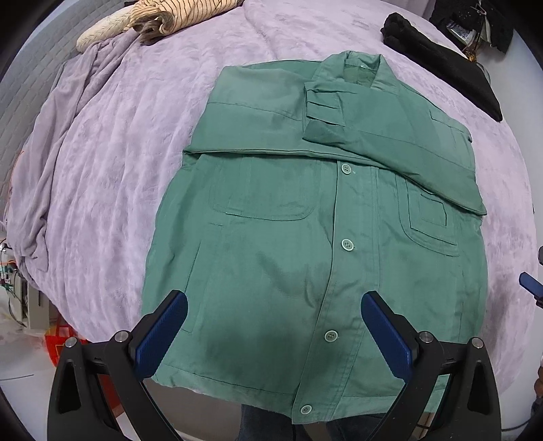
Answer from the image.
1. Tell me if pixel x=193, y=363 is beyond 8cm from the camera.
yes
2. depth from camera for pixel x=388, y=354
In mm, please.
72mm.
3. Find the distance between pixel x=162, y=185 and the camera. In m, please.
Estimated at 0.274m.
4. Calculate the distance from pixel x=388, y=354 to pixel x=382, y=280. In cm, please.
That's roughly 14.7cm.
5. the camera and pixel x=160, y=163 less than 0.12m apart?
no
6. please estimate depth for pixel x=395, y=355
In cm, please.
6.6cm or so.
